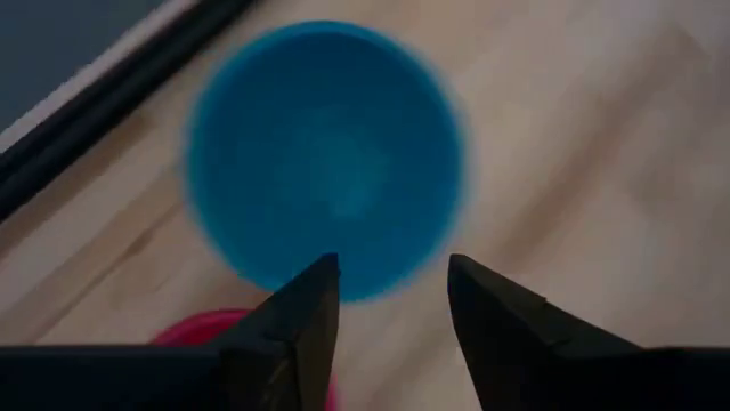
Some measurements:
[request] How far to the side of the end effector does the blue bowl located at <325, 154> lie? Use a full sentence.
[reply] Measured left/right from the fingertips, the blue bowl located at <325, 154> sits 39 mm left.
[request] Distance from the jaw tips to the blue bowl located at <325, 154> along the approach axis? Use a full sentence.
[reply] Moving straight along its axis, the tool tip reaches the level of the blue bowl located at <325, 154> after 149 mm.
